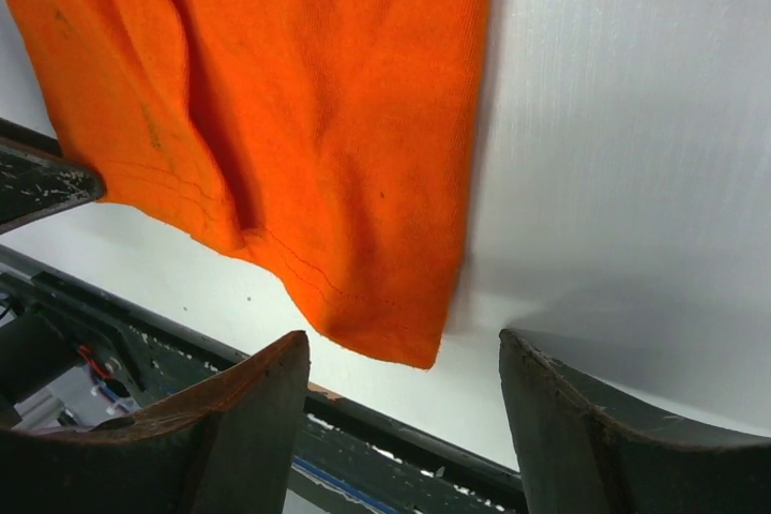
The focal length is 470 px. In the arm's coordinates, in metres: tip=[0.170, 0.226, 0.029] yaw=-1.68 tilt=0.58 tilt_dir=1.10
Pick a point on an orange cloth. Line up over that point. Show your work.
Orange cloth: pixel (266, 117)
Where the gripper would land: (415, 331)
Offset right in the picture ≈ -0.058 m
Offset up in the picture ≈ 0.060 m
Picture right, in the arm's axes = (cos(yaw), sin(yaw)) = (cos(-1.68), sin(-1.68)) = (-0.109, -0.994)
Picture up, in the arm's axes = (-sin(yaw), cos(yaw)) = (0.994, -0.109)
Move = offset right × picture right + offset up × picture up = -0.058 × (-0.109, -0.994) + 0.060 × (0.994, -0.109) = (0.066, 0.051) m
Goal = tip + move = (0.170, 0.226) + (0.066, 0.051) = (0.236, 0.277) m
Distance to move = √(0.066² + 0.051²) = 0.083 m
Lined up before moving (within 0.02 m)? 0.083 ≥ 0.02, so no
